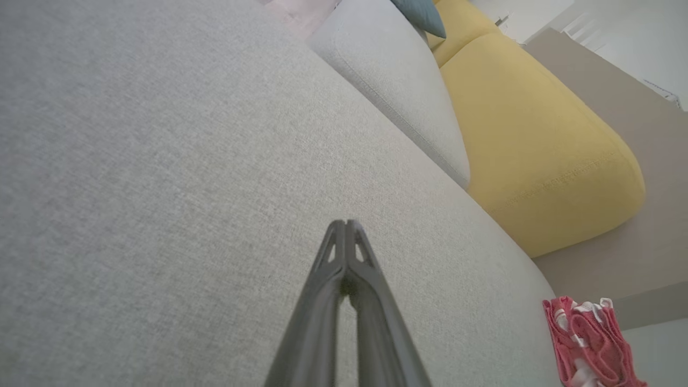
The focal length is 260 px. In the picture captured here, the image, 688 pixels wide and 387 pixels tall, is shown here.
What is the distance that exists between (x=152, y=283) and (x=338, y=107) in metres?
0.265

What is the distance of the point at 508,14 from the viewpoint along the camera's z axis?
1837 millimetres

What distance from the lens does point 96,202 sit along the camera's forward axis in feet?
0.416

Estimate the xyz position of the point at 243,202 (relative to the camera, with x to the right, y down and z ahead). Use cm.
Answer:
(-6.8, -0.2, 17.7)

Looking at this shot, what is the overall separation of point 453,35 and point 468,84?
63.2 cm

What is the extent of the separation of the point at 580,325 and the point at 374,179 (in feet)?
1.489

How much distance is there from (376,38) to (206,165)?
686mm

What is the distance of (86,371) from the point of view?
0.340ft

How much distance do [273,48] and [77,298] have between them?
0.966 ft

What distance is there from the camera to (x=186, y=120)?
17.7 cm

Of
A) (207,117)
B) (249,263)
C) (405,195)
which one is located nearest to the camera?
(249,263)

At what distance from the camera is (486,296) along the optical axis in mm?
335

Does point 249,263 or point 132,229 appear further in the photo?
point 249,263

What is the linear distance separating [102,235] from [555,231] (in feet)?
3.081

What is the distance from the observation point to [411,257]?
0.879 feet

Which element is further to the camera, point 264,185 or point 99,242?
point 264,185

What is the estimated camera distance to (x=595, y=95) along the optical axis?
995 mm

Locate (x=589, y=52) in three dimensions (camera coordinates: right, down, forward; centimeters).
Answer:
(110.7, -69.1, 112.0)

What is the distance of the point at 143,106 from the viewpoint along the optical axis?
16.2 cm

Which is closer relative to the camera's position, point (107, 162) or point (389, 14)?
point (107, 162)

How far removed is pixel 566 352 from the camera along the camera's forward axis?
1.381 feet

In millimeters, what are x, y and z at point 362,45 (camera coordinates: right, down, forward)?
(42, -374, 608)

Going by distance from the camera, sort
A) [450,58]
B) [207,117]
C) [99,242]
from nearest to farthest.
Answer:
[99,242]
[207,117]
[450,58]
